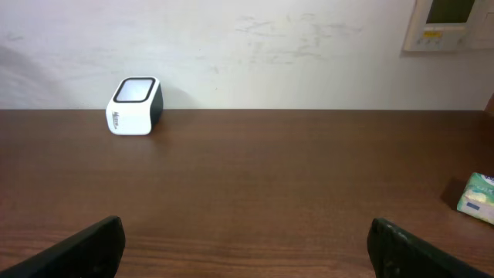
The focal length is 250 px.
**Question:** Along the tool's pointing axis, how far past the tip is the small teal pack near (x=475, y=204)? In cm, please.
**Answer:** 17.9 centimetres

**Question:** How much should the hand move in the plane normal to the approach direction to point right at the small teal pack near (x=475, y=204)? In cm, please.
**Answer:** right: 28.8 centimetres, down: 13.3 centimetres

